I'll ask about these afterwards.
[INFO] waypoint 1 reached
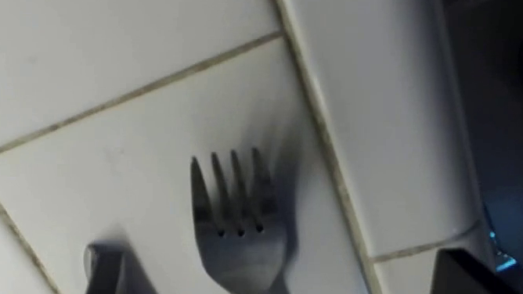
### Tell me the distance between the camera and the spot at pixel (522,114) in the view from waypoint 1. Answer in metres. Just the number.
0.366

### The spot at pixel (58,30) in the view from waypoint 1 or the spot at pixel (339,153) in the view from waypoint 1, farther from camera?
spot at pixel (339,153) in the view from waypoint 1

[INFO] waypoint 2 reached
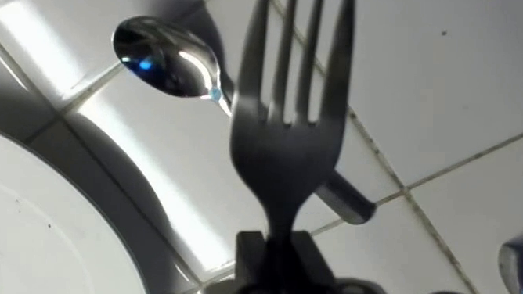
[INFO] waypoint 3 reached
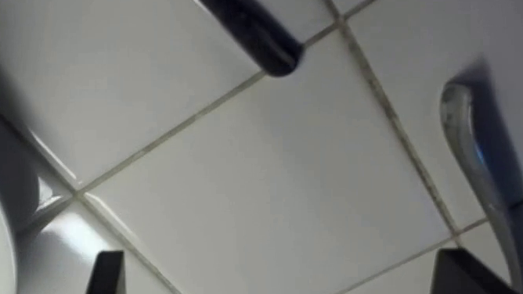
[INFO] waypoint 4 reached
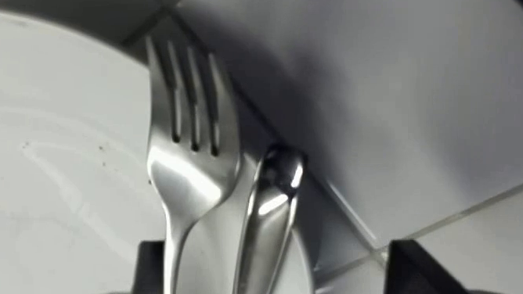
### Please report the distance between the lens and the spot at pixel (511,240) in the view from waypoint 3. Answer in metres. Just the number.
0.252

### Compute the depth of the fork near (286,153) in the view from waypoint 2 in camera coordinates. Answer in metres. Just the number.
0.158

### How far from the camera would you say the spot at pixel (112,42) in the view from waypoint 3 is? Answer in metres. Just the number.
0.184

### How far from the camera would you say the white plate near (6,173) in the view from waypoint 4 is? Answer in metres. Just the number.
0.198

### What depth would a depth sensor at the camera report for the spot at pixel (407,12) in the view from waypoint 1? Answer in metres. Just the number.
0.164

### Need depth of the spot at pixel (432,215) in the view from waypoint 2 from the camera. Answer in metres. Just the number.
0.252

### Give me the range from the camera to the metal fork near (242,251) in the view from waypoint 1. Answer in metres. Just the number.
0.176

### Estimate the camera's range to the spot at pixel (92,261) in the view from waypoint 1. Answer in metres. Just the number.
0.183

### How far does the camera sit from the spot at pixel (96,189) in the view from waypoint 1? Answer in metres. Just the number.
0.176

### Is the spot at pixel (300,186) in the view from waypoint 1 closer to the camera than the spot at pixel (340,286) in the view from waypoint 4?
yes

